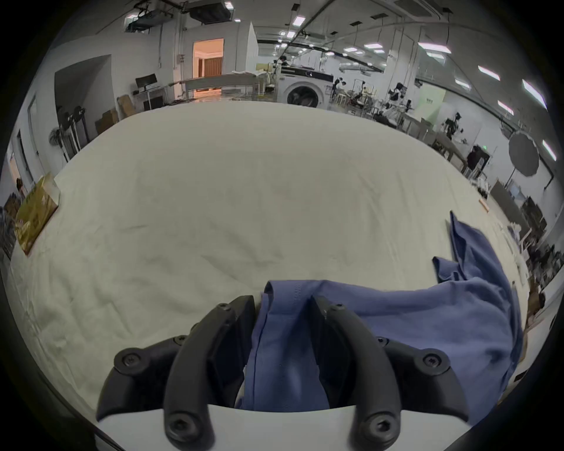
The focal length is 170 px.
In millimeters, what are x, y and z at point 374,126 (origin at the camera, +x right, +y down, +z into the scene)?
(404, -438, 579)

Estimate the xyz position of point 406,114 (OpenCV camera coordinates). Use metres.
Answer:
(3.534, -3.200, 3.159)

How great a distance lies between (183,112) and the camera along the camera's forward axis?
0.418 meters

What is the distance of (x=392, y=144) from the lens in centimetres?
42.6

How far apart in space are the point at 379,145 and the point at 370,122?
0.429 meters

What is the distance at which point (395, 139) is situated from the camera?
49.9cm

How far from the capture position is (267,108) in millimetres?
486

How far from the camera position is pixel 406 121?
4.107 meters

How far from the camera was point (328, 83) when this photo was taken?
1.294m

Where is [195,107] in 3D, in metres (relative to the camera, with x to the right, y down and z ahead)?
(-0.337, -0.460, 0.480)

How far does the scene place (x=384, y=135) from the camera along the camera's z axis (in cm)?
49.0

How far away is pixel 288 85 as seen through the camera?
130.9cm

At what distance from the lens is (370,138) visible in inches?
16.07

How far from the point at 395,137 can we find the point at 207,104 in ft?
2.587

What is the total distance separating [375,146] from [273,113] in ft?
1.007
